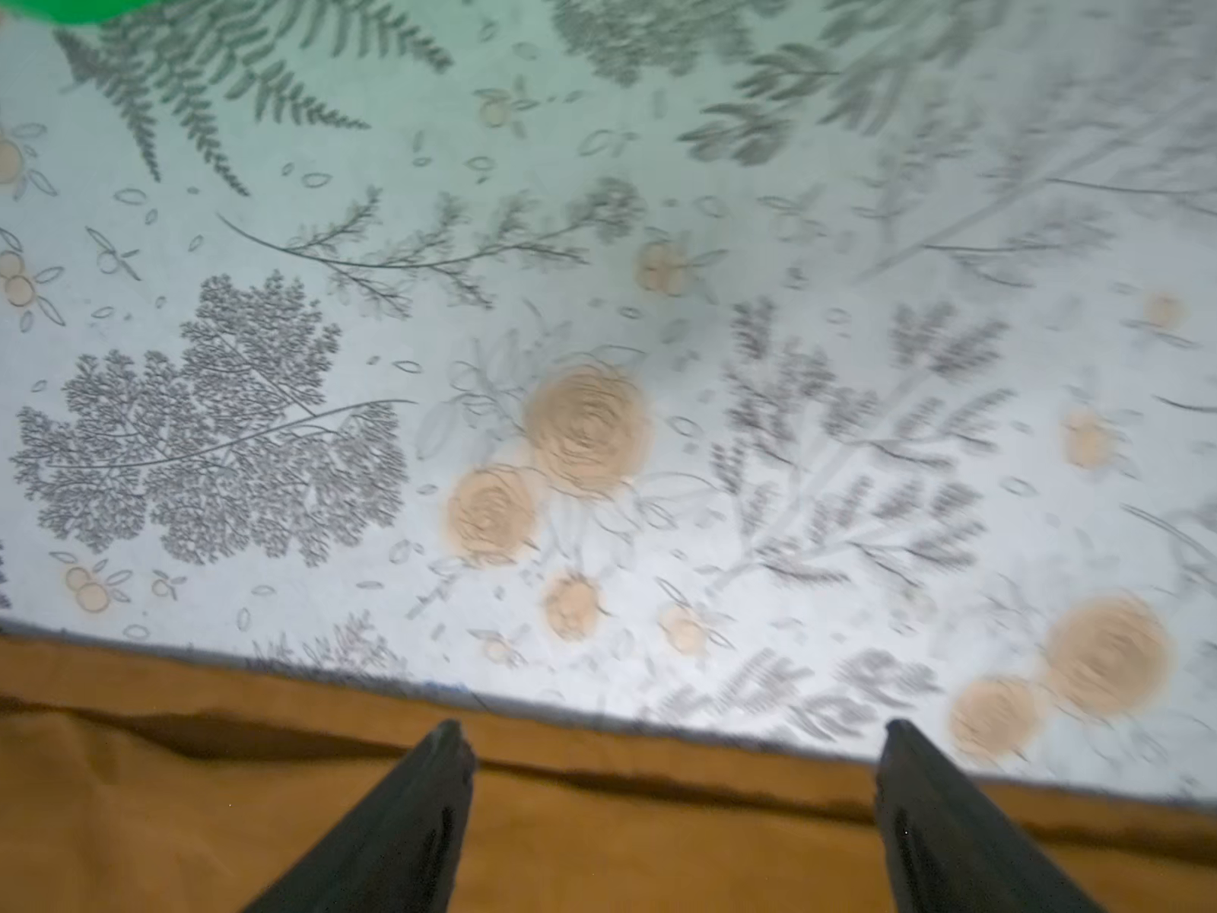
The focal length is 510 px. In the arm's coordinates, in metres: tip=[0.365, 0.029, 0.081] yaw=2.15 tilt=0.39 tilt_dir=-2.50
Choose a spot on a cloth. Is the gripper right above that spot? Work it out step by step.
Cloth: at (145, 777)
Going straight down, the gripper lands at: (681, 604)
Gap right in the image ≈ -0.180 m
Gap up in the image ≈ -0.056 m
Image right, in the arm's axes = (cos(yaw), sin(yaw)) = (cos(2.15), sin(2.15)) = (-0.547, 0.837)
Image up, in the arm's axes = (-sin(yaw), cos(yaw)) = (-0.837, -0.547)
Move = gap right * image right + gap up * image up = -0.180 * (-0.547, 0.837) + (-0.056) * (-0.837, -0.547) = (0.145, -0.120) m
Target = tip + move = (0.365, 0.029) + (0.145, -0.120) = (0.510, -0.091) m
Length of the move = sqrt(0.145^2 + (-0.120)^2) = 0.188 m
Lined up (within 0.02 m)? 0.188 >= 0.02, so no
